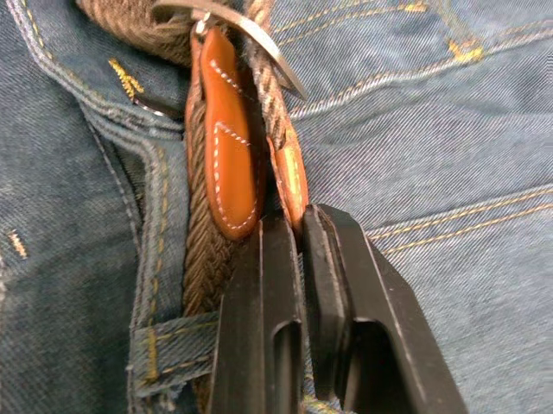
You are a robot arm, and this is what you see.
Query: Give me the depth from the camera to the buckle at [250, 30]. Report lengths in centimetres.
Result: 8.7 centimetres
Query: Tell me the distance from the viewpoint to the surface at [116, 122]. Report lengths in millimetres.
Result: 95 millimetres
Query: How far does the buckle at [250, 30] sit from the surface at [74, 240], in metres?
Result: 0.074 metres
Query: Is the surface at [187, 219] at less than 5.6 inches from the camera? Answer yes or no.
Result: Yes
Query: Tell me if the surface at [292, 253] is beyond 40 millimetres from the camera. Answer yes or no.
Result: Yes
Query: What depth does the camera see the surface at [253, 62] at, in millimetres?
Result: 91 millimetres
